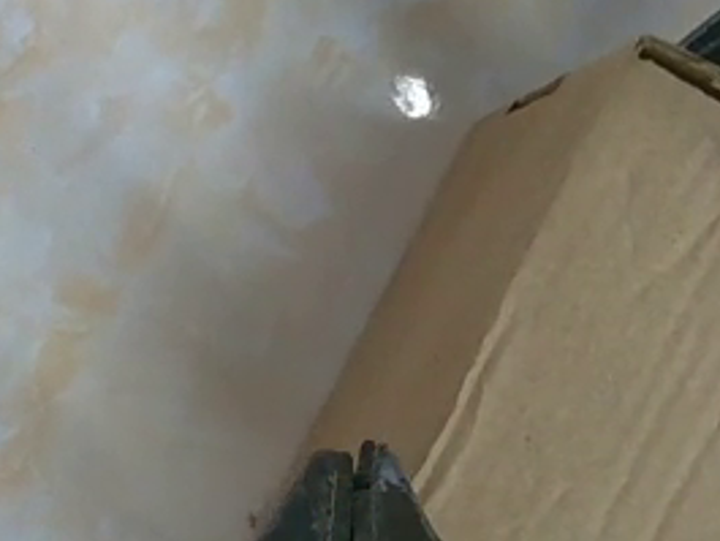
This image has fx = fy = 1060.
The distance between the lens and the spot at <580, 194> is 15.0 cm.
The spot at <580, 194> and the spot at <403, 235> are 9.3 cm apart.
Going straight from the spot at <436, 213> to the spot at <618, 58> covers 7.8 cm.
As far as I can tell, the spot at <74, 101> is 21.8 cm from the camera.
The straight-line distance between the spot at <588, 96> and the spot at <74, 101> is 10.8 cm.
Of the spot at <101, 17> and the spot at <618, 58>, the camera is closer to the spot at <618, 58>.
